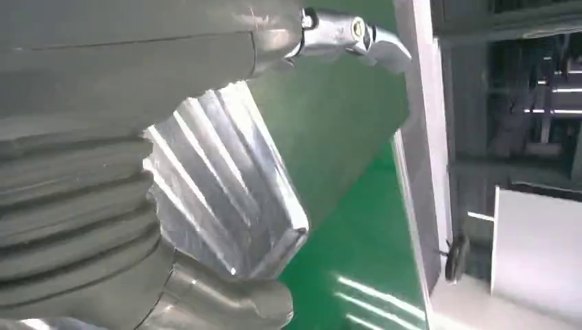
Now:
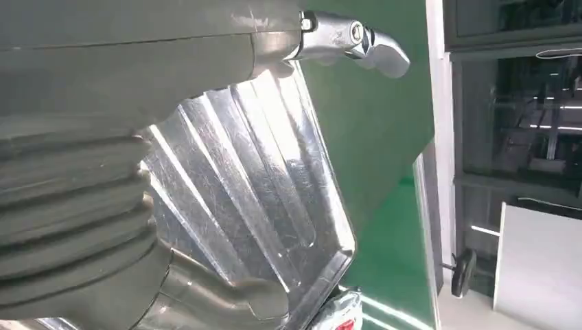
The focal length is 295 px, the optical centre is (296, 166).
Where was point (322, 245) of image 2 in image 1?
[267, 220]
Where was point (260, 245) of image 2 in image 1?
[191, 219]
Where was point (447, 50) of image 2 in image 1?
[435, 35]
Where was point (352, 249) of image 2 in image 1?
[306, 227]
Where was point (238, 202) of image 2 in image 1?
[159, 172]
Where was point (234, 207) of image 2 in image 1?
[154, 177]
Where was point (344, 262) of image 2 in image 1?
[297, 239]
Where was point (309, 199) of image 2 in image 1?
[249, 173]
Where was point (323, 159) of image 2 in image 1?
[261, 130]
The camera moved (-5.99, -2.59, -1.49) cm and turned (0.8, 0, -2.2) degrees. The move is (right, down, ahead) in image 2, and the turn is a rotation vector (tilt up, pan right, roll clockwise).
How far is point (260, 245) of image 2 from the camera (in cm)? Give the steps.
In image 1: (191, 219)
Lens distortion: small
Without the rotation = (191, 219) rotated by (-0.8, 0, 2.2) degrees = (189, 219)
Shift in x = 189 - 260 = -71 px
Pixels from centre = 189 - 296 = -107 px
Depth = (focal length · move right - pixels from centre · move ahead) / shift = (295 · (-5.99) - (-107) · (-1.49)) / (-71) = (-1767.05 - 159.43) / (-71) = -1926.48 / (-71) = 27.1 cm
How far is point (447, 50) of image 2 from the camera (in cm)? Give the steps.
In image 1: (435, 35)
Lens distortion: small
Without the rotation = (435, 35) rotated by (-0.8, 0, 2.2) degrees = (439, 45)
Shift in x = 439 - 447 = -8 px, too small to triangulate
Estimated depth ≈ 211.2 cm
